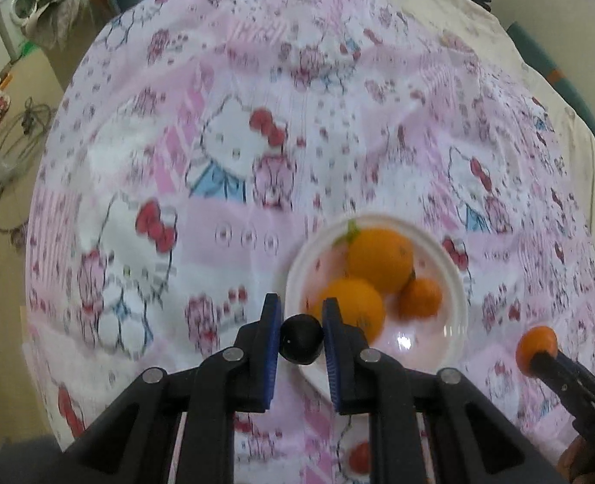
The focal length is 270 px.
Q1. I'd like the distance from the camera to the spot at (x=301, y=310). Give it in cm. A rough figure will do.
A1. 22 cm

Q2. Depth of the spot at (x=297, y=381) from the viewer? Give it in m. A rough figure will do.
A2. 0.21 m

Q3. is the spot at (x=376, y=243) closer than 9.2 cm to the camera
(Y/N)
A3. N

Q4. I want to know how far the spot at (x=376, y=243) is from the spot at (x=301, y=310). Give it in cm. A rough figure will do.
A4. 9 cm

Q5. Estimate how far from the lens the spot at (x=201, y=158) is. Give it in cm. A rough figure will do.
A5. 24 cm

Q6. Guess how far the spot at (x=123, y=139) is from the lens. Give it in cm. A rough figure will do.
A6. 21 cm

